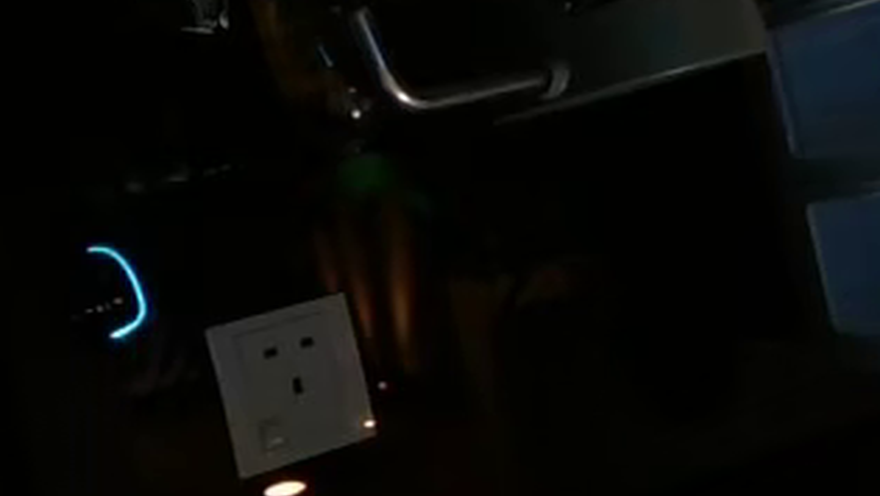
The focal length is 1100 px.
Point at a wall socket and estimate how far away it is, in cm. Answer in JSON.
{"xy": [288, 360], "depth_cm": 59.2}
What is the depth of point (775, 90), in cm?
60.3
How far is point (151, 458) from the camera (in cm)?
56.3
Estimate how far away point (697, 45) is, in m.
0.441
